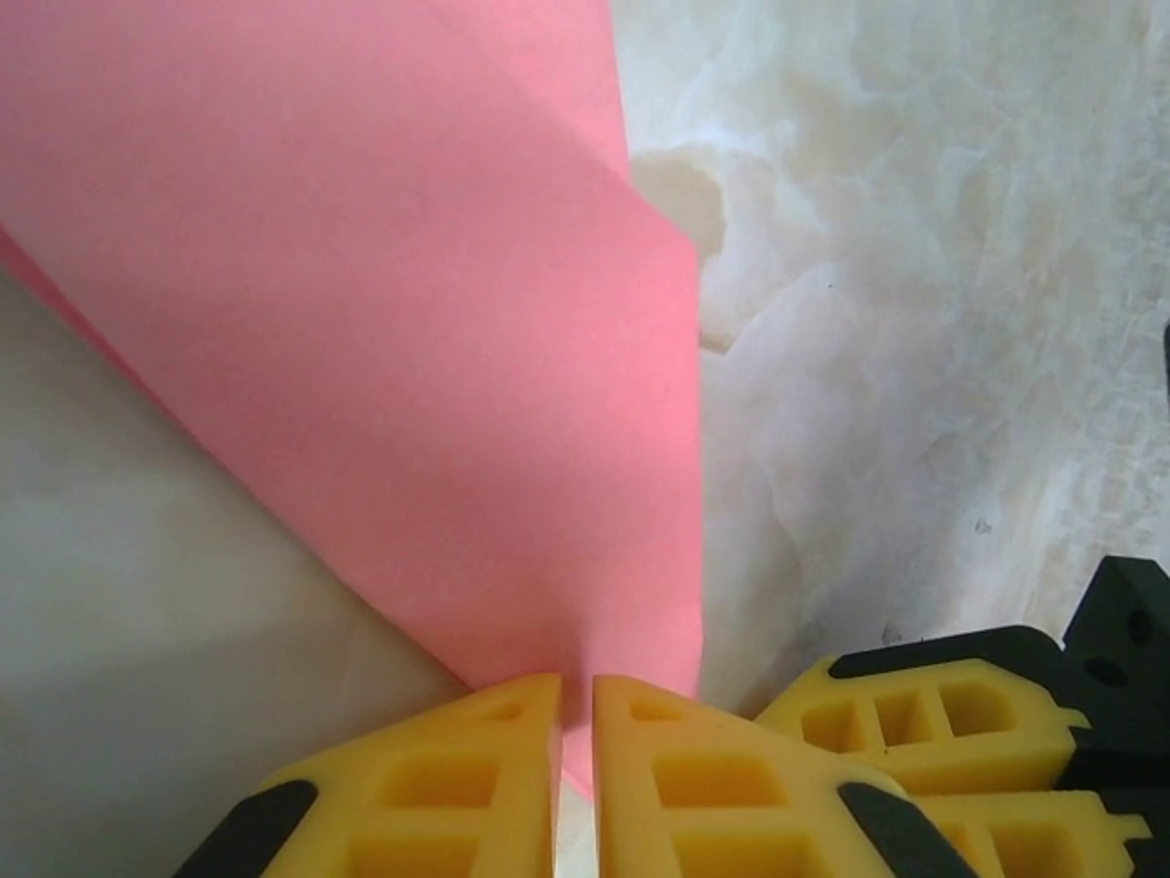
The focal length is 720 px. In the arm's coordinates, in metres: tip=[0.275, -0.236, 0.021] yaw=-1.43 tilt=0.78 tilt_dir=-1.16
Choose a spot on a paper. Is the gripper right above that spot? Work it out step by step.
Paper: pixel (403, 330)
Where the gripper would land: (542, 684)
Offset right in the picture ~ -0.018 m
Offset up in the picture ~ 0.049 m
Picture right, in the arm's axes = (cos(yaw), sin(yaw)) = (cos(-1.43), sin(-1.43)) = (0.140, -0.990)
Picture up, in the arm's axes = (-sin(yaw), cos(yaw)) = (0.990, 0.140)
Move = offset right * picture right + offset up * picture up = -0.018 * (0.140, -0.990) + 0.049 * (0.990, 0.140) = (0.046, 0.025) m
New position = tip + move = (0.275, -0.236) + (0.046, 0.025) = (0.321, -0.211) m
Length of the move = sqrt(0.046**2 + 0.025**2) = 0.052 m
Lined up (within 0.02 m)? 0.052 >= 0.02, so no
